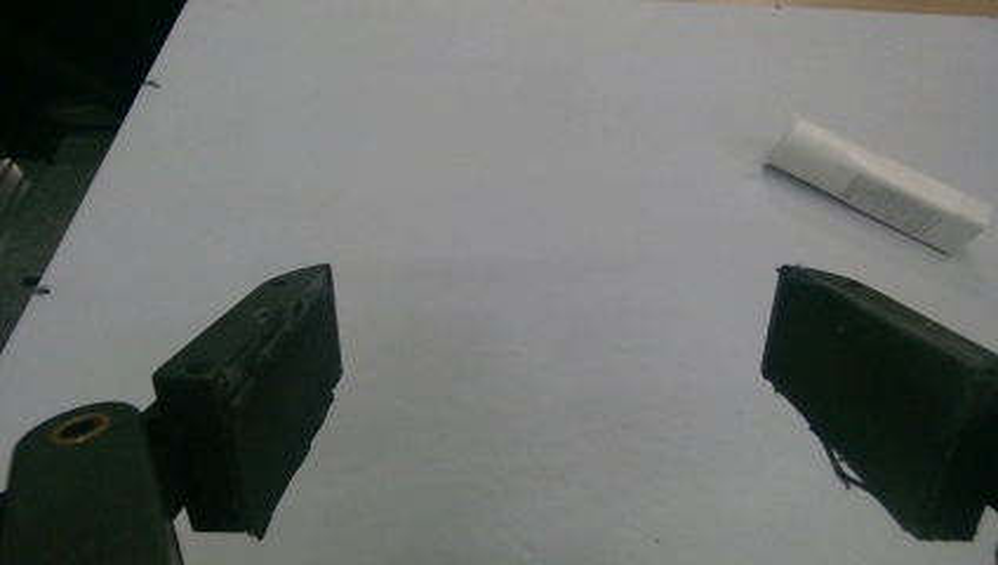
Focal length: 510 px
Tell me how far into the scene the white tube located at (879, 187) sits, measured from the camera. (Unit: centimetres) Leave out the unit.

22.6

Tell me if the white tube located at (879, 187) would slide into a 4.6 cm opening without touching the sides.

Yes

